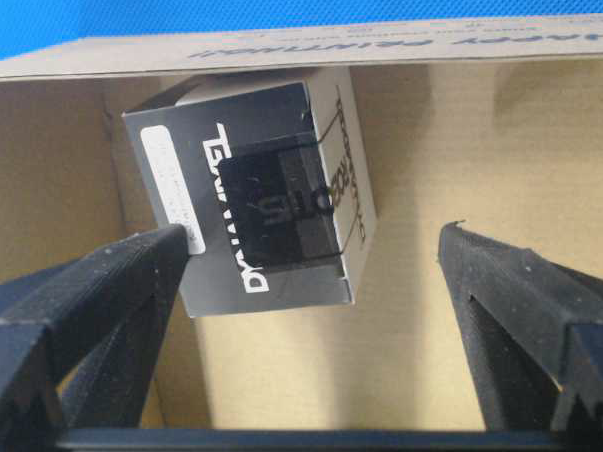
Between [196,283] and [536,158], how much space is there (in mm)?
106

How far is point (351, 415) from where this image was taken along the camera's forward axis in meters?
0.248

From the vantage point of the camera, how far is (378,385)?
238mm

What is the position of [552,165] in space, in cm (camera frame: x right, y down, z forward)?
(7.5, -1.8, 19.4)

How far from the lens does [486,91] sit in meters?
0.189

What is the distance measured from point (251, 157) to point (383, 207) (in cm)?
6.9

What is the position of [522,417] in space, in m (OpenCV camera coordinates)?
(0.041, 0.035, 0.120)

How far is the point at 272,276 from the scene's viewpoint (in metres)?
0.168

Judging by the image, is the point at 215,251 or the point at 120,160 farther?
the point at 120,160

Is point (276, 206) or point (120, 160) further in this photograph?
point (120, 160)

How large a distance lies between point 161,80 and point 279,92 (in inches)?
3.40

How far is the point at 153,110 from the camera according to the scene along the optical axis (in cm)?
15.4

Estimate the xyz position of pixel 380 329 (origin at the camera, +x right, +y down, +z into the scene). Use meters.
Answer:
(0.028, 0.036, 0.229)

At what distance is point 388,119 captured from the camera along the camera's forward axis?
19.8 cm

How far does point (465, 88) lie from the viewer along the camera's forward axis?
19.0 cm

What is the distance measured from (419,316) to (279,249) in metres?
0.079

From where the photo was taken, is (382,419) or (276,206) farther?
(382,419)

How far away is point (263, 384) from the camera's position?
25.0cm

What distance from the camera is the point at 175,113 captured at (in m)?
0.153

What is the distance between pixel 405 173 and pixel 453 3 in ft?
0.169

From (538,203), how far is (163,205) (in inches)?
4.45
